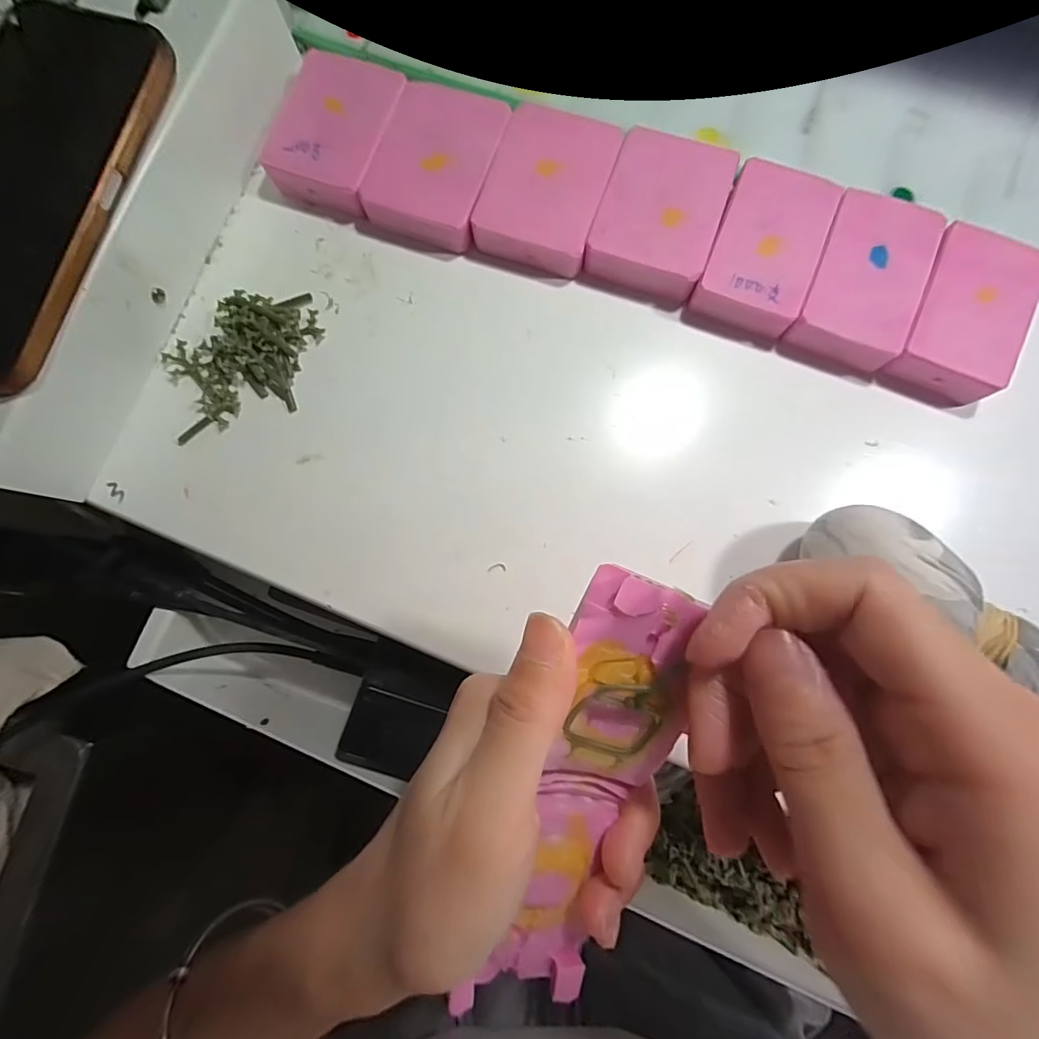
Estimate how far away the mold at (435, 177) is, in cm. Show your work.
Opposite edges: (453, 89), (406, 238)
Real span ~ 7.7 cm
Apparent span = sqrt((453 - 406)**2 + (238 - 89)**2) = 156 px
Focal length ~ 480 px
Depth = focal length * real span / apparent span = 480 * 7.7 / 156 = 23.7 cm
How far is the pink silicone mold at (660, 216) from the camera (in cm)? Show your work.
Opposite edges: (689, 139), (636, 295)
Real span ~ 7.7 cm
Apparent span = sqrt((689 - 636)**2 + (295 - 139)**2) = 165 px
Depth = focal length * real span / apparent span = 480 * 7.7 / 165 = 22.4 cm
